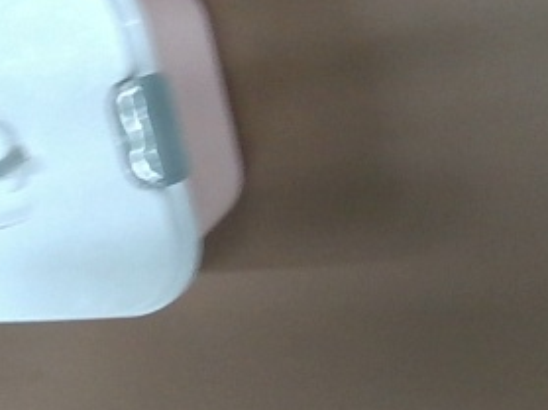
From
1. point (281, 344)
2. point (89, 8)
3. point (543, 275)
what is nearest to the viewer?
point (89, 8)

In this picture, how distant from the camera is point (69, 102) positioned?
456 millimetres

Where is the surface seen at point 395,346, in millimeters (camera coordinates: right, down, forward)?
(95, 111, 601)

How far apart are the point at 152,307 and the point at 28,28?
18.8 cm

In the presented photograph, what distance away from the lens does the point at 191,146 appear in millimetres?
499

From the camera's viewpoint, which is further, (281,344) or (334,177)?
(281,344)

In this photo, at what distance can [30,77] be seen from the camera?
0.46 metres

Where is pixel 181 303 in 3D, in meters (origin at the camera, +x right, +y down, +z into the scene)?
(-0.082, 0.087, 0.668)

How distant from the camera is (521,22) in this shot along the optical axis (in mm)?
494

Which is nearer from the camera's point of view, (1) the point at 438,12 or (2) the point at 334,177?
(1) the point at 438,12

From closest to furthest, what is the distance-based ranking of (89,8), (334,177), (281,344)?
1. (89,8)
2. (334,177)
3. (281,344)

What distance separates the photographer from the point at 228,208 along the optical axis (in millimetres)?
591

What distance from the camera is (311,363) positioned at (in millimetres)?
637

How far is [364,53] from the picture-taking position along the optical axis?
538mm

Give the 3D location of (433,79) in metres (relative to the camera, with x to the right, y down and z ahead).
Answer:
(0.107, -0.085, 0.526)

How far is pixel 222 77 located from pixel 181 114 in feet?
0.35

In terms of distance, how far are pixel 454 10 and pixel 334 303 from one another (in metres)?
0.24

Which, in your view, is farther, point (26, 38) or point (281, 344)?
point (281, 344)

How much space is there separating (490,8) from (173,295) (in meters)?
0.27

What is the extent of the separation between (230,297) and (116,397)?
18.7cm

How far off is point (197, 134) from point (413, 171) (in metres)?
0.16

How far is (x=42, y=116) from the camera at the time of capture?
46.8cm

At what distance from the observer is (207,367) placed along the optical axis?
68.1 centimetres
